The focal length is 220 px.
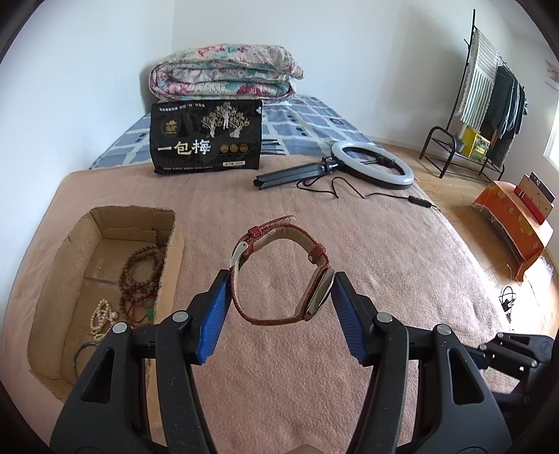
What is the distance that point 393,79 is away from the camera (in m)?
1.328

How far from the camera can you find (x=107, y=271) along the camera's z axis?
0.226 metres

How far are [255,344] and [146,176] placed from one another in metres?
0.404

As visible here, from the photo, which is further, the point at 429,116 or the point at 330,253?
the point at 429,116

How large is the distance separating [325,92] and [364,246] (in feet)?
4.782

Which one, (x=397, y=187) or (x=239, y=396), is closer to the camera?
(x=239, y=396)

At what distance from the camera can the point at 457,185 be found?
1.420m

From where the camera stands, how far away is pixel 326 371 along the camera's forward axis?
18.7cm

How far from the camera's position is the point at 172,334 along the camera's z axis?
6.5 centimetres

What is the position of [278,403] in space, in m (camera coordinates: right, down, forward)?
(-0.002, 0.184, 0.157)

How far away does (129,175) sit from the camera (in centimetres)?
39.5

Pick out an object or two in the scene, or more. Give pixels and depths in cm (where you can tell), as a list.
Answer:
- white ring light (372, 163)
- whitish bead bracelet (101, 316)
- folded floral quilt (223, 71): 81.0 cm
- glossy black snack bag (206, 136): 40.1 cm
- open cardboard box (101, 223): 25.0 cm
- wristwatch (279, 270): 28.3 cm

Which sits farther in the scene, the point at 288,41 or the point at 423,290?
the point at 288,41

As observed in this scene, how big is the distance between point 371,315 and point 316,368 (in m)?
0.164

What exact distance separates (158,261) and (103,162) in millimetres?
483

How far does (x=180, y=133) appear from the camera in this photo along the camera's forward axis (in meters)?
0.378

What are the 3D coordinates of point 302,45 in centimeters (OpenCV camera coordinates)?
(15.1, -119.3, 111.3)

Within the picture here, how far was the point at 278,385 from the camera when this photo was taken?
17.3 centimetres
